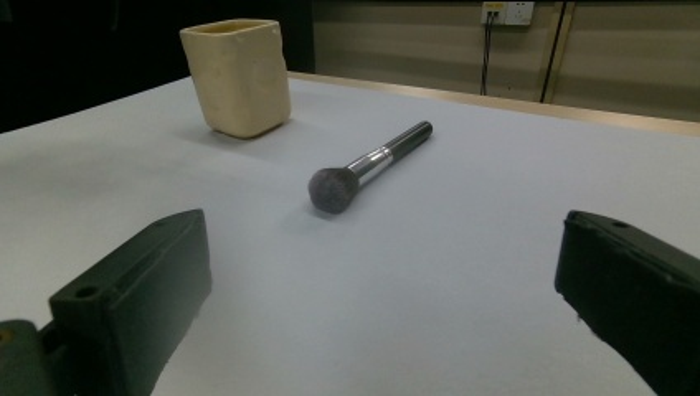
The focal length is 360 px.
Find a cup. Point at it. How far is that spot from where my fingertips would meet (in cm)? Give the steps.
Where the fingertips would meet: at (377, 218), depth ≈ 11.2 cm
Cup: at (240, 78), depth ≈ 35.1 cm
Forward = object depth − fingertip depth = 35.1 − 11.2 = 23.9 cm
Right of the fingertips ≈ -11.6 cm
Down from the fingertips ≈ -12.3 cm
Distance = √(forward² + right² + down²) = √(23.9² + (-11.6)² + (-12.3)²) = 29.3 cm
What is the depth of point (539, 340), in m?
0.171
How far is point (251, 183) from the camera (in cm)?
31.1
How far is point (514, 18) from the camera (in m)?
1.262
